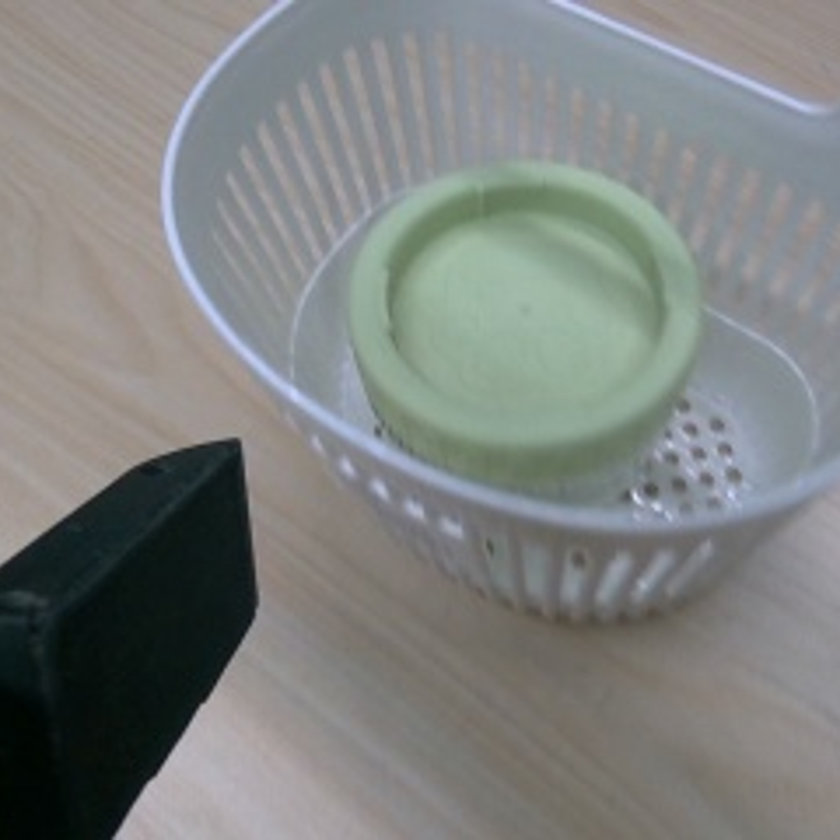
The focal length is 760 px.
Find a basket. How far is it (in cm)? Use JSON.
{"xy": [369, 96], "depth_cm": 20.5}
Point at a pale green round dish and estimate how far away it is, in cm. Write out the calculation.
Position in the image: (523, 316)
Endpoints: (355, 259), (683, 382)
Size in the image = √((683 - 355)² + (382 - 259)²) = 350 px
Physical size ≈ 7.8 cm
Depth = focal length × physical size / size in the image = 760 × 7.8 / 350 = 16.9 cm
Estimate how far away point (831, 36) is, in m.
0.32
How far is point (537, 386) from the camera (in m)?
0.17
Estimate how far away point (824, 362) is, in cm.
19.9
